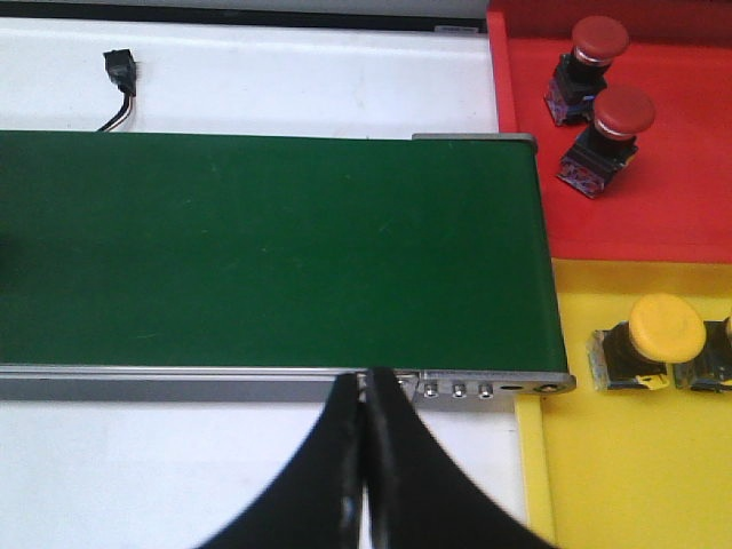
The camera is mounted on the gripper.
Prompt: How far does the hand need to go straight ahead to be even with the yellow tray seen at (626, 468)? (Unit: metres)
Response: 0.169

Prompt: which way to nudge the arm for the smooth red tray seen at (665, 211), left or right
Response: right

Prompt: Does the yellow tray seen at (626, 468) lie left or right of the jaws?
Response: right

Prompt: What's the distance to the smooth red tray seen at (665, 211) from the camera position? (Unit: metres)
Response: 0.409

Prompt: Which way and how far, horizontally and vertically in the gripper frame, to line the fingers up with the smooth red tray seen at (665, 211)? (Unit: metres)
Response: right: 0.213 / down: 0.039

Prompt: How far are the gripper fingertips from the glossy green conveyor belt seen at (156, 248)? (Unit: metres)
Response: 0.234

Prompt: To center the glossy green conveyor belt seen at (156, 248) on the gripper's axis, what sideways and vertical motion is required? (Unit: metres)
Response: left: 0.119 / down: 0.033

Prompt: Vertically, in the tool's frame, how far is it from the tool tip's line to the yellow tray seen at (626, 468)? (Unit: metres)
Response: down: 0.157

